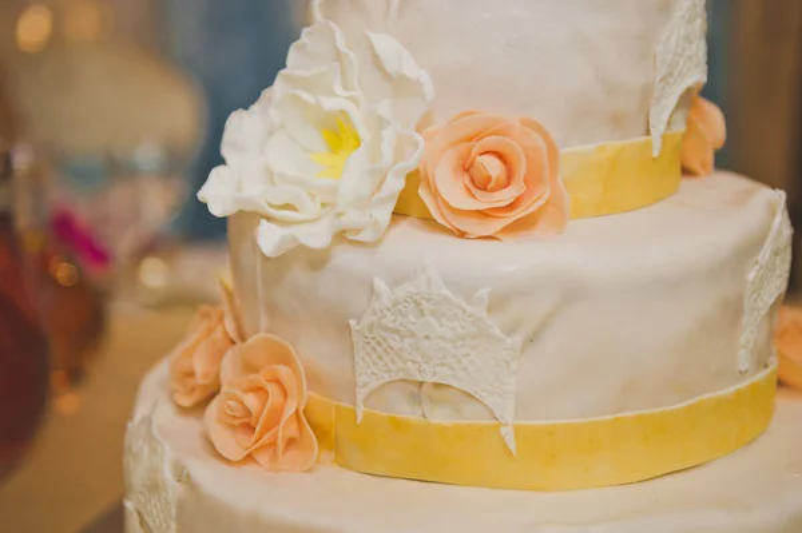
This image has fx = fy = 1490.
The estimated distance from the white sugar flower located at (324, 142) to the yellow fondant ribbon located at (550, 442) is 6.3 in.
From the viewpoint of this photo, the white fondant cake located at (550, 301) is 23.4 in away.
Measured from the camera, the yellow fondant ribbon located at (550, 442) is 23.8 in away.
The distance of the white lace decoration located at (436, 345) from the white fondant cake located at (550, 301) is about 1.9 in.
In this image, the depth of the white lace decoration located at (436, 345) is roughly 23.6 in.
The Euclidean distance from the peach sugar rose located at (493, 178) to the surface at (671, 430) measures 5.1 in.
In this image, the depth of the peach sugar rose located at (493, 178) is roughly 23.9 in.
